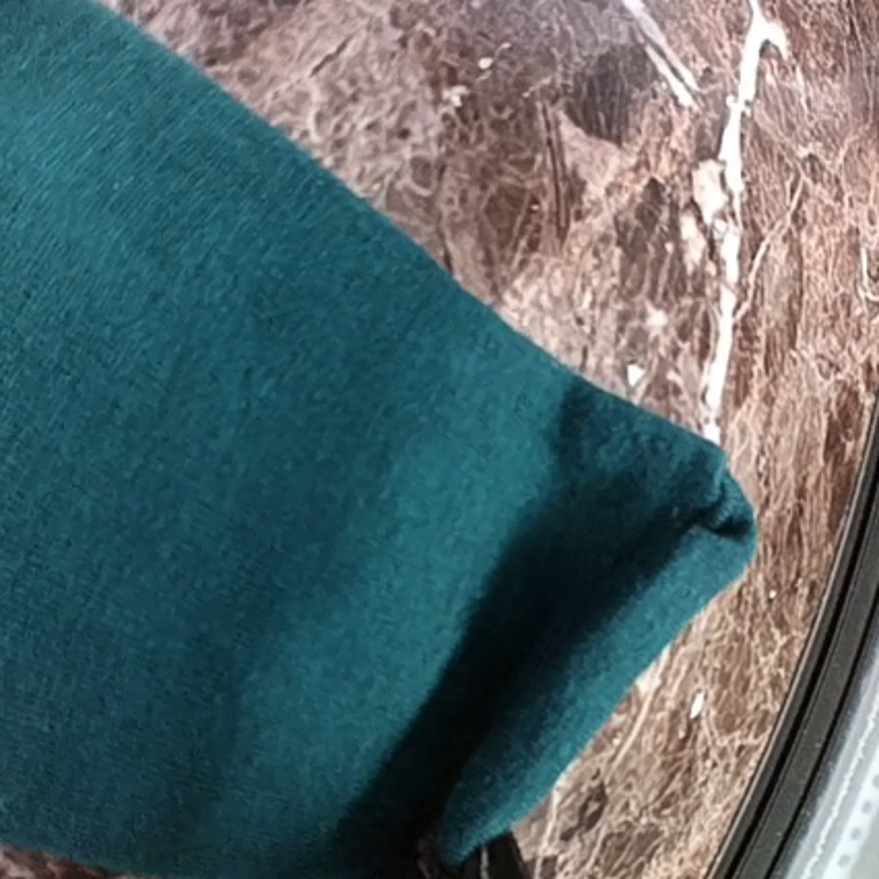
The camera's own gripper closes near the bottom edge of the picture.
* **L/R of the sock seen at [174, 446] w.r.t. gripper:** Left
